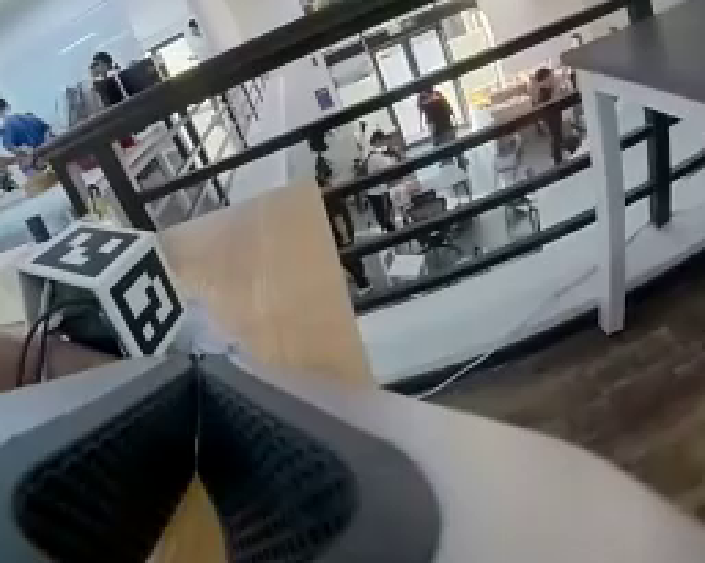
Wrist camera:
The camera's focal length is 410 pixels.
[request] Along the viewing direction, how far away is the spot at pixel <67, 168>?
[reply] about 87.7 cm
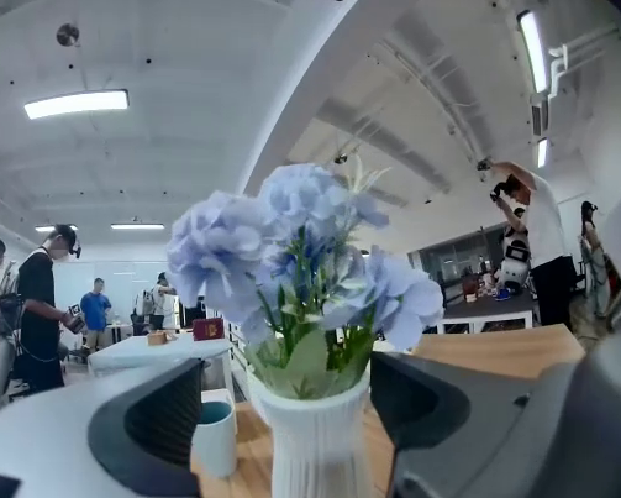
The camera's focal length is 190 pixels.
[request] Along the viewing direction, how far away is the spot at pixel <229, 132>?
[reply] about 263.7 cm
